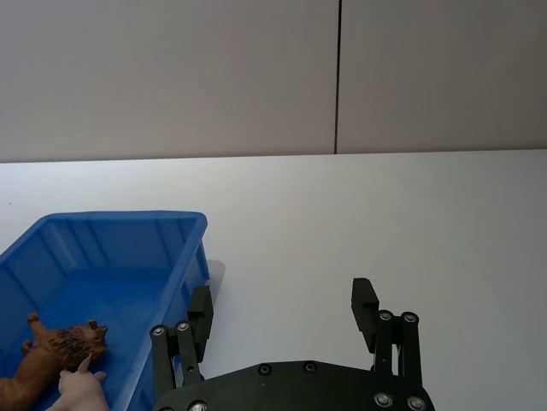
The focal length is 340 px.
For this image, determine the depth of pixel x=343, y=207. Answer: 0.452 m
Pixel x=269, y=236 to pixel x=380, y=17, how far? Answer: 0.342 m
What's the range from the camera to pixel x=380, y=17? Answer: 0.466 m
How far does pixel x=343, y=207 sit from pixel x=97, y=206? Answer: 0.354 m
